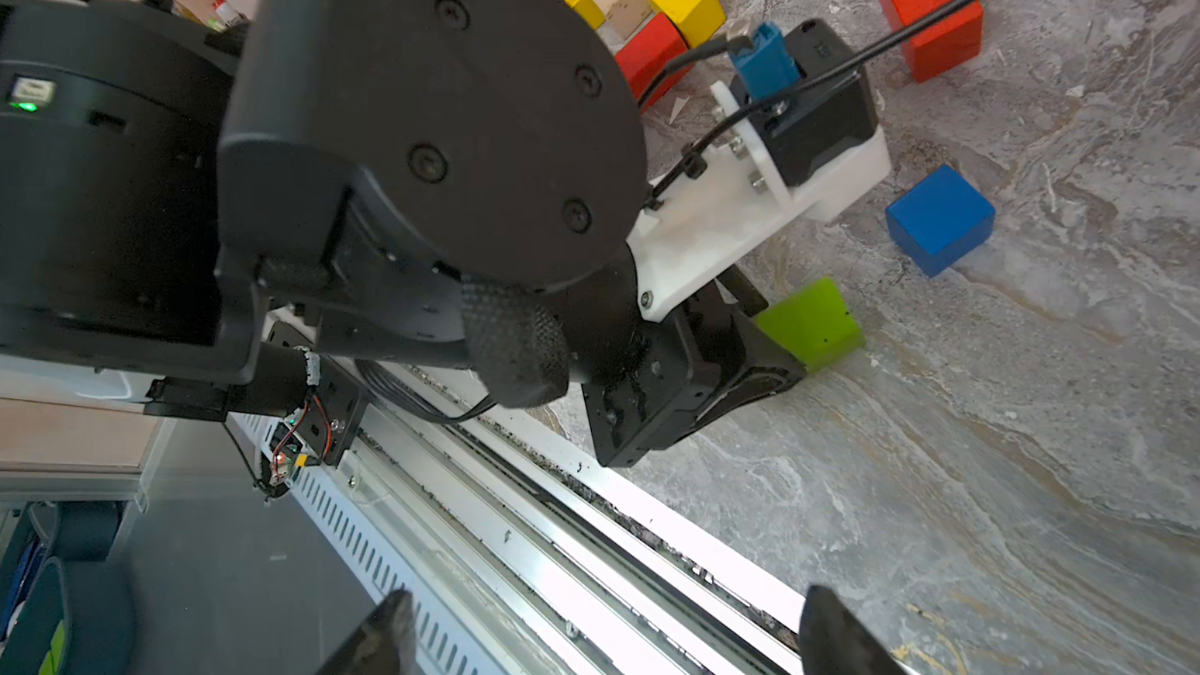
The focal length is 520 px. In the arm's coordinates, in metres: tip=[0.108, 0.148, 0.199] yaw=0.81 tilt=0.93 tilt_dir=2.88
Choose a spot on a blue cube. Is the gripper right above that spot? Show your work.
Blue cube: pixel (943, 214)
Spot straight below the gripper: (828, 550)
Error right in the image ≈ 0.068 m
Error up in the image ≈ 0.131 m
Image right, in the arm's axes = (cos(yaw), sin(yaw)) = (cos(0.81), sin(0.81)) = (0.689, 0.724)
Image up, in the arm's axes = (-sin(yaw), cos(yaw)) = (-0.724, 0.689)
Move = error right × image right + error up × image up = 0.068 × (0.689, 0.724) + 0.131 × (-0.724, 0.689) = (-0.048, 0.139) m
New position = tip + move = (0.108, 0.148) + (-0.048, 0.139) = (0.060, 0.287) m
Length of the move = √((-0.048)² + 0.139²) = 0.147 m
Lined up (within 0.02 m)? 0.147 ≥ 0.02, so no
